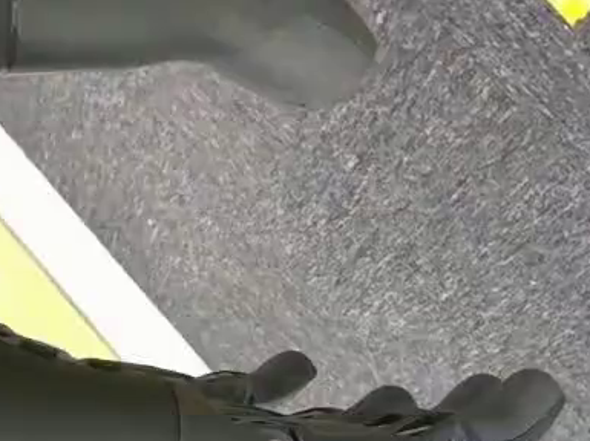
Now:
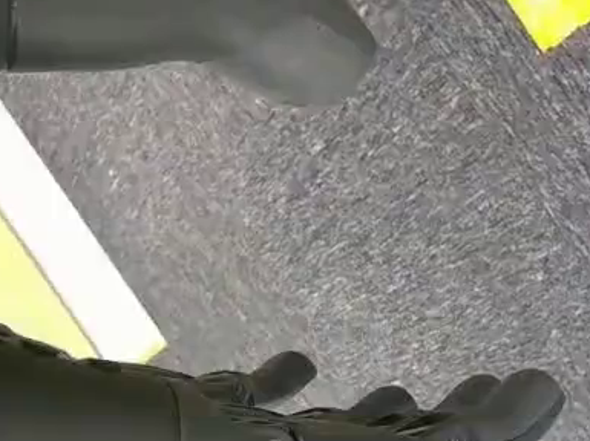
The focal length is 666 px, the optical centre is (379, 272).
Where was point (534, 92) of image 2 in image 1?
[567, 68]
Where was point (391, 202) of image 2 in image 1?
[433, 207]
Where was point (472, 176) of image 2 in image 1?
[514, 166]
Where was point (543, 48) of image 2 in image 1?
[571, 21]
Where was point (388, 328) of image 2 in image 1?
[445, 337]
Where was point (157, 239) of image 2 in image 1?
[202, 281]
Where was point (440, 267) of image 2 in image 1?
[492, 265]
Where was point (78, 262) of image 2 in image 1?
[127, 314]
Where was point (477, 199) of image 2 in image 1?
[522, 189]
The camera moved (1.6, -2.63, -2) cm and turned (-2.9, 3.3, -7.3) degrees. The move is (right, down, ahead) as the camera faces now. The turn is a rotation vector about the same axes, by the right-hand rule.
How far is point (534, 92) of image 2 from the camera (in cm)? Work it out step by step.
Same point in image 1: (567, 68)
Lens distortion: small
With the camera's turn undone = (567, 68) rotated by (2.9, -3.3, 7.3) degrees = (555, 57)
Shift in y = 57 - 92 = -35 px
Pixels from centre = 57 - 272 = -215 px
Depth = (focal length × move down - pixels from centre × move ahead) / shift = (666 × (-2.63) - (-215) × (-2)) / (-35) = (-1751.58 - 430) / (-35) = -2181.58 / (-35) = 62.3 cm
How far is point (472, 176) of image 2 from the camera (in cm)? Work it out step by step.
Same point in image 1: (514, 166)
Lens distortion: small
With the camera's turn undone = (514, 166) rotated by (2.9, -3.3, 7.3) degrees = (490, 148)
Shift in y = 148 - 176 = -28 px
Pixels from centre = 148 - 272 = -124 px
Depth = (focal length × move down - pixels from centre × move ahead) / shift = (666 × (-2.63) - (-124) × (-2)) / (-28) = (-1751.58 - 248) / (-28) = -1999.58 / (-28) = 71.4 cm
